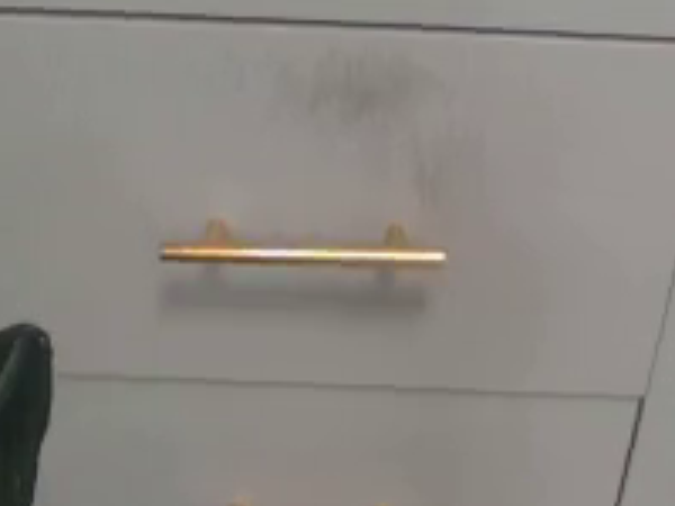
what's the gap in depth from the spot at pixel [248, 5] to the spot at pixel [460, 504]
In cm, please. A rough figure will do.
19 centimetres
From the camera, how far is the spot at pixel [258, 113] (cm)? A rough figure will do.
55 centimetres
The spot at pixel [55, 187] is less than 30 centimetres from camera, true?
no
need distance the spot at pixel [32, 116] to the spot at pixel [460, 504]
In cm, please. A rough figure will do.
36 centimetres
